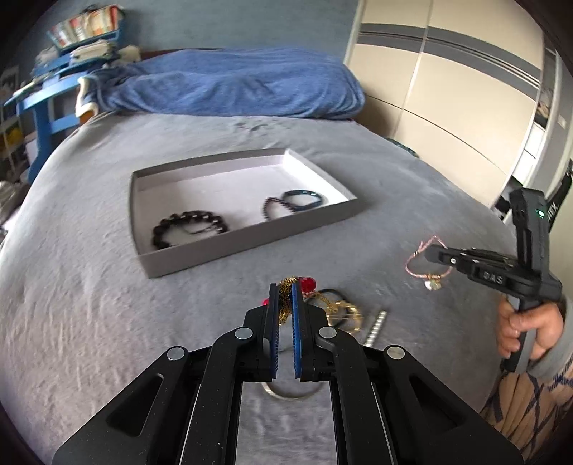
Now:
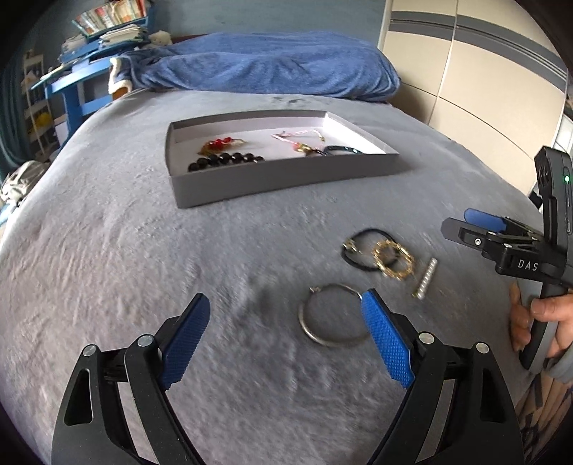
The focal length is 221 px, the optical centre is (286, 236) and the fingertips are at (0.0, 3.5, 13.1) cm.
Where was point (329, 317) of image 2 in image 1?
[286, 377]
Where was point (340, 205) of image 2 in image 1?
[295, 265]
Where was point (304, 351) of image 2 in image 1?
[267, 405]
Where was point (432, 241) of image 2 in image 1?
[383, 291]
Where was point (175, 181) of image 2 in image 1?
[141, 258]
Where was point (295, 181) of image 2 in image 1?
[252, 244]
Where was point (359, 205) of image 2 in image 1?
[314, 262]
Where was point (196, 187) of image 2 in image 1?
[161, 262]
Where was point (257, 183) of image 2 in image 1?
[217, 251]
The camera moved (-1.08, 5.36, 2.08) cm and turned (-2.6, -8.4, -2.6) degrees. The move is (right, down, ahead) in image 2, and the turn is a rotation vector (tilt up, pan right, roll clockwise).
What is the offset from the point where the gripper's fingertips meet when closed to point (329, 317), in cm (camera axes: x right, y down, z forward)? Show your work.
In image 1: (286, 377)
Lens distortion: too large to triangulate
Estimated depth ≈ 13.3 cm
Right of the camera ≈ 2.8 cm
Down from the camera ≈ 5.2 cm
Offset = (right, down, depth) − fingertips = (2.8, 5.2, 13.3) − (0.0, 3.5, 13.1) = (2.8, 1.7, 0.2) cm
Between the fingers? maybe
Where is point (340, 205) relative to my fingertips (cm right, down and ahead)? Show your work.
In image 1: (295, 265)
Lens distortion: small
Without the rotation = (295, 265) rotated by (2.6, 8.4, 2.6) degrees = (327, 256)
Parallax in y = 256 − 205 = 51 px
Pixels from centre = 256 − 236 = 20 px
Depth = (focal length × move down − pixels from centre × move ahead) / parallax = (221 × 5.36 − 20 × 2.08) / 51 = (1184.56 − 41.6) / 51 = 1142.96 / 51 = 22.4 cm
Right of the camera = (x − centre x) × depth / focal length = (340 − 286) × 22.4 / 221 = 5.5 cm
Down from the camera = (y − centre y) × depth / focal length = (205 − 236) × 22.4 / 221 = -3.1 cm
Offset = (right, down, depth) − fingertips = (5.5, -3.1, 22.4) − (0.0, 3.5, 13.1) = (5.5, -6.6, 9.3) cm
Between the fingers? no
